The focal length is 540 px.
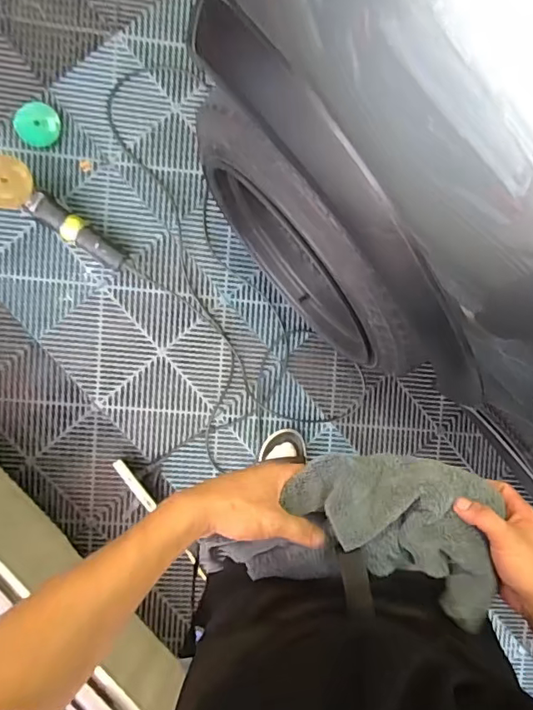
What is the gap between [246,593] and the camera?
20.89 inches

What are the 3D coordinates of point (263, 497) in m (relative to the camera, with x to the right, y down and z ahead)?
(-0.001, 0.129, 0.471)

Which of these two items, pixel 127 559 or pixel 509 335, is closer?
pixel 127 559

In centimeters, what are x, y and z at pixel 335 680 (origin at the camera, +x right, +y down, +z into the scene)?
(4.1, 19.7, 30.0)

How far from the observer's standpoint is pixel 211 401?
1.310m

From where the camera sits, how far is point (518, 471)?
3.334 feet

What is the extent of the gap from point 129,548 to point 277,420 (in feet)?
3.011

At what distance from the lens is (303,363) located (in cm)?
131.0

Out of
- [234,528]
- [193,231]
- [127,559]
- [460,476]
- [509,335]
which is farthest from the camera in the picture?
[193,231]

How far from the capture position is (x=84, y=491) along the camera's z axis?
1.292 meters

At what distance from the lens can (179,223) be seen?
4.284ft

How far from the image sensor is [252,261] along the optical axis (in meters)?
1.310

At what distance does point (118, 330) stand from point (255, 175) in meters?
0.593

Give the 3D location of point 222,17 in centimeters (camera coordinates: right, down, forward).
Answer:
(-4.5, -40.1, 73.3)

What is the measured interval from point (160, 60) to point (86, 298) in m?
0.545

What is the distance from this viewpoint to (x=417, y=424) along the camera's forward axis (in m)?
1.285

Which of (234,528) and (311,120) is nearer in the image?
(234,528)

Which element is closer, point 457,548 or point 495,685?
point 495,685

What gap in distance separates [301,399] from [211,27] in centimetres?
77.2

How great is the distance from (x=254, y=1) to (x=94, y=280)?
2.328 feet

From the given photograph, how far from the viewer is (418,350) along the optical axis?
0.870 m

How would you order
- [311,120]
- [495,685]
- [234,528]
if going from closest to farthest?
1. [495,685]
2. [234,528]
3. [311,120]

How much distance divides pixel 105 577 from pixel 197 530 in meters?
0.077
